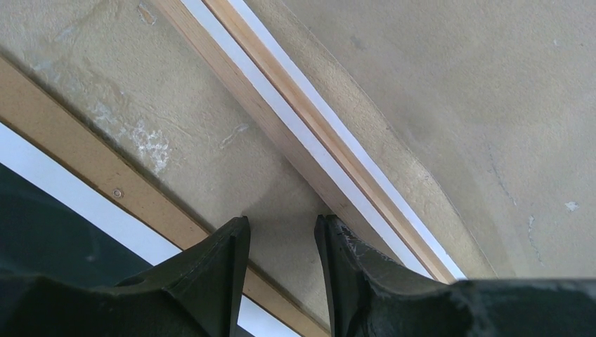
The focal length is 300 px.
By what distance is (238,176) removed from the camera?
0.145m

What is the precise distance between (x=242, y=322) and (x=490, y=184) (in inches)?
5.74

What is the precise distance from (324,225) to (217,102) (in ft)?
0.240

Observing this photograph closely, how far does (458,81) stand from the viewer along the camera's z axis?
0.453ft

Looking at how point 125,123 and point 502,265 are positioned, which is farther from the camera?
point 502,265

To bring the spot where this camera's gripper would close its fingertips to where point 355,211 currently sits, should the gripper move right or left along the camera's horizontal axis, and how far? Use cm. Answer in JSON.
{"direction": "right", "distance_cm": 3.4}

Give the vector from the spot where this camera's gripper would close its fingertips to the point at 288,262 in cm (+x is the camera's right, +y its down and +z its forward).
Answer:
(0.1, 2.2, 0.6)

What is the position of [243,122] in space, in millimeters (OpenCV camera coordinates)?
(-27, -23, 139)

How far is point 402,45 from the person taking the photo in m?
0.134

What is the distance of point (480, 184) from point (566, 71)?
6.4 centimetres

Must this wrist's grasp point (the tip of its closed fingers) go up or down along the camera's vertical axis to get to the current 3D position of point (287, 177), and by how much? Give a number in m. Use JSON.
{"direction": "up", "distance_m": 0.022}

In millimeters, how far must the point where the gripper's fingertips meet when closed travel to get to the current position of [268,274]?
31

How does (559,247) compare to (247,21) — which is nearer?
(247,21)

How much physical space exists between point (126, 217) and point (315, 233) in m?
0.091

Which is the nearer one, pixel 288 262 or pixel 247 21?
pixel 247 21

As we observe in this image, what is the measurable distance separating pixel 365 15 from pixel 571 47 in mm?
95

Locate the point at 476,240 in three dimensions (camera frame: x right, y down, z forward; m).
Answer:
(0.090, 0.036, 0.155)

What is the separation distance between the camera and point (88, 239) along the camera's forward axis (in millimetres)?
146

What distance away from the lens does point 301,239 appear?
152mm

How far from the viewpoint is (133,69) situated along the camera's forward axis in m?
0.133

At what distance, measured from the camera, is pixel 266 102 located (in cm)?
13.6

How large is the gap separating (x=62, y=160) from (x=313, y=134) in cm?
11.7

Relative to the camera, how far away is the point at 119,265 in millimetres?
149

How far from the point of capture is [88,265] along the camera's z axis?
0.148 metres

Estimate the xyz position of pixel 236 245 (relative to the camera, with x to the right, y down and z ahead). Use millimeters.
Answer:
(-25, 28, 114)
